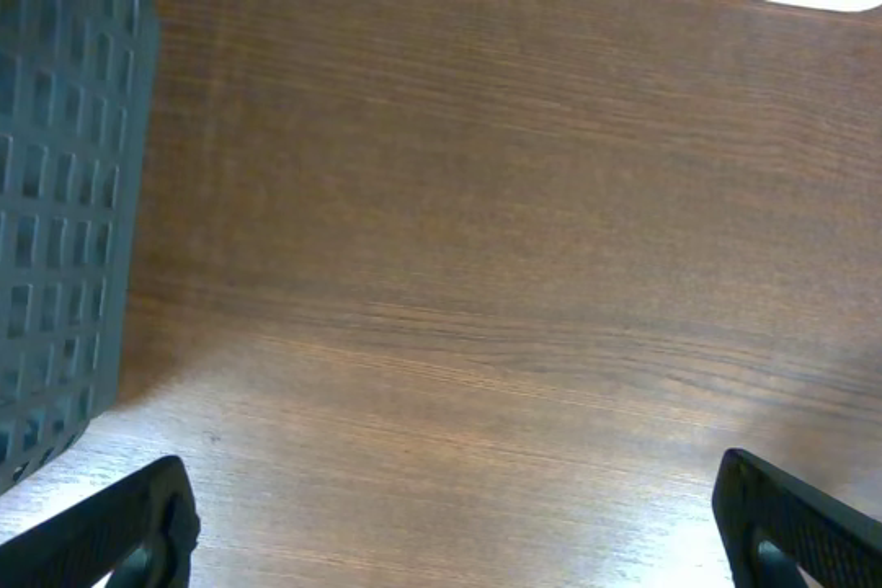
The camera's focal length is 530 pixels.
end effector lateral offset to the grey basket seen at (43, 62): left 21 cm
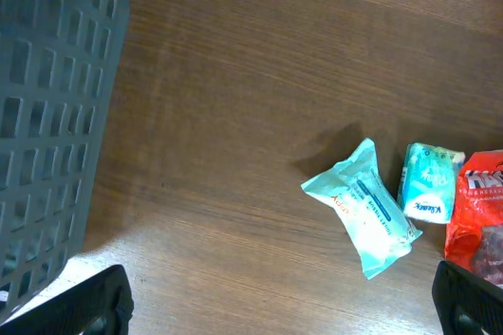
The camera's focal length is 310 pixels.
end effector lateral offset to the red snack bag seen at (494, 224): right 21 cm
